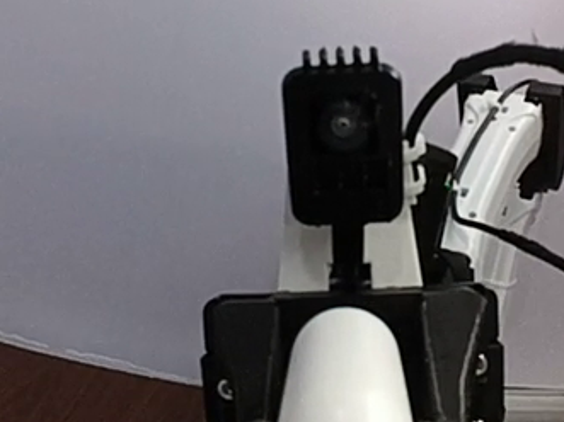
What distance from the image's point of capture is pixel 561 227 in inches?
27.52

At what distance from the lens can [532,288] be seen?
0.728 m

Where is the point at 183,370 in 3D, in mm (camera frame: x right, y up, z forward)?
(-146, -234, 815)

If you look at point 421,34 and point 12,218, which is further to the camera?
point 12,218

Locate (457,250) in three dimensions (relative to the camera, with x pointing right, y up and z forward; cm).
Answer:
(10.8, -2.6, 34.2)

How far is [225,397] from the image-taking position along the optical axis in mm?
182

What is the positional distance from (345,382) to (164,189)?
26.99 inches

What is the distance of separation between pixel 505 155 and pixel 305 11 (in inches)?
15.05

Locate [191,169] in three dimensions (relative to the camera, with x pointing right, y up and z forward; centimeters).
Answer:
(-11.8, 5.4, 74.5)

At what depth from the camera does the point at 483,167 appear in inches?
15.16

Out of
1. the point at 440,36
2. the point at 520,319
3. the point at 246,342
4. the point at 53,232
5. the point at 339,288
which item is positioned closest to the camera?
the point at 246,342

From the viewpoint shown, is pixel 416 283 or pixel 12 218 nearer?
pixel 416 283

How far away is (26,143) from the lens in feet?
2.528

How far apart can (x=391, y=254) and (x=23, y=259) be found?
753mm

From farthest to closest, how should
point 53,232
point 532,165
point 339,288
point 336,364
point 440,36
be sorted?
1. point 53,232
2. point 440,36
3. point 532,165
4. point 339,288
5. point 336,364

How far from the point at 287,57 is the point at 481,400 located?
0.590 meters

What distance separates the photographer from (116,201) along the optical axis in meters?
0.770

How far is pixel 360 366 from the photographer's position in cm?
9.8

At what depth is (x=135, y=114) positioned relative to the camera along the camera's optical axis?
740 mm

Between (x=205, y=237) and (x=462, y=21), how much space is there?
0.436 metres

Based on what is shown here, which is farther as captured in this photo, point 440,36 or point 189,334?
point 189,334

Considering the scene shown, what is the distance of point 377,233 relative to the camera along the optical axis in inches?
7.64

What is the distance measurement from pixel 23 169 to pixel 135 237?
198mm
